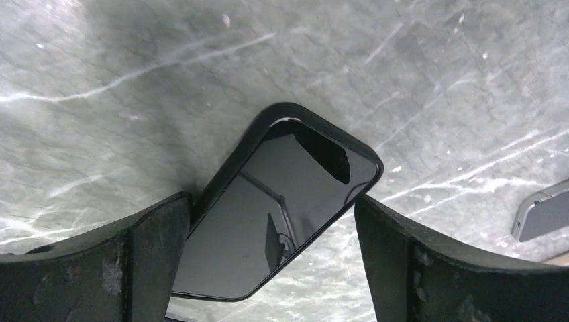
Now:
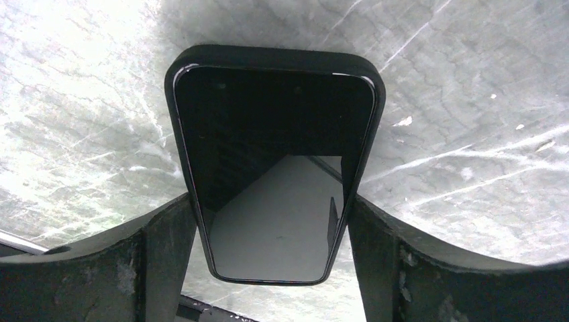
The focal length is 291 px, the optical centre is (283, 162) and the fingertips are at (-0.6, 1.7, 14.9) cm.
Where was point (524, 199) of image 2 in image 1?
[457, 212]
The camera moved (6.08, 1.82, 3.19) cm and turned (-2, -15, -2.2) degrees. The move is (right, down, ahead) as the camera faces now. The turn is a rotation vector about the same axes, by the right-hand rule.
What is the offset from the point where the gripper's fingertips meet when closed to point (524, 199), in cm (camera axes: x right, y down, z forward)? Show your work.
In image 1: (457, 212)
Lens distortion: small
Corrected for the turn = (457, 212) rotated by (2, 15, 2.2) degrees = (579, 222)
Shift in x = 579 − 524 = 55 px
Pixels from centre = 579 − 283 = 296 px
Depth = (focal length × move right − pixels from centre × move ahead) ÷ shift = (291 × 6.08 − 296 × 3.19) ÷ 55 = (1769.28 − 944.24) ÷ 55 = 825.04 ÷ 55 = 15.0 cm
Right of the camera ≈ 12.6 cm
Down from the camera ≈ 1.9 cm
Offset = (right, down, depth) − fingertips = (12.6, 1.9, 15.0) − (-0.6, 1.7, 14.9) = (13.2, 0.2, 0.1) cm
Between the fingers? no
